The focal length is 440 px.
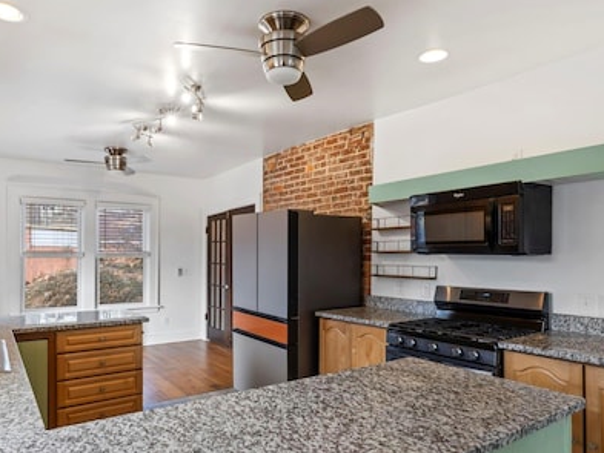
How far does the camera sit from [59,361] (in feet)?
8.86

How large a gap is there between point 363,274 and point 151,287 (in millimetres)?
3514

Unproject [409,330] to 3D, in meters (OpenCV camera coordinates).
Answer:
(0.68, 0.67, 2.85)

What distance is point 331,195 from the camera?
431cm

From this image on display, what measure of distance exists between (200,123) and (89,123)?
97 centimetres

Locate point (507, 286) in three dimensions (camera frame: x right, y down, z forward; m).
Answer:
(1.34, 0.40, 3.00)

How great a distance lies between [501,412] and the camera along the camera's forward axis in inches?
47.0

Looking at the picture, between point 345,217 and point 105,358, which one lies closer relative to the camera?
point 105,358

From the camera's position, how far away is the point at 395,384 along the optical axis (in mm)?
1425

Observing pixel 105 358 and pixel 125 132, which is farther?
pixel 125 132

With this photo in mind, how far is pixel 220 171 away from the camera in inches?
240

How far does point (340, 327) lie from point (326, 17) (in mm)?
2151

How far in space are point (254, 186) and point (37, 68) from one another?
3.05 m

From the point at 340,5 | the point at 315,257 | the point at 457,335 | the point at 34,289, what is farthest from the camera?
the point at 34,289

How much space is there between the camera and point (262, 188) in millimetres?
5319

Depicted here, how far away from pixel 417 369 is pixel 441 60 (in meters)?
1.89

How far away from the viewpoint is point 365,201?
3957mm

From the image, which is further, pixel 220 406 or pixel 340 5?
pixel 340 5

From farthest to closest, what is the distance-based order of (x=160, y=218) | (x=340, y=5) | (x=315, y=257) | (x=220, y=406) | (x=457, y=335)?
(x=160, y=218) > (x=315, y=257) > (x=457, y=335) > (x=340, y=5) > (x=220, y=406)

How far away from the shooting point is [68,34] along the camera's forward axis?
2.25 m

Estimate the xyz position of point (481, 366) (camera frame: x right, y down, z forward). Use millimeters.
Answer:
(988, 783, 2499)

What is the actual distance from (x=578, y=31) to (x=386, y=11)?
3.39 feet

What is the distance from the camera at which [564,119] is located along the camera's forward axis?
278 centimetres
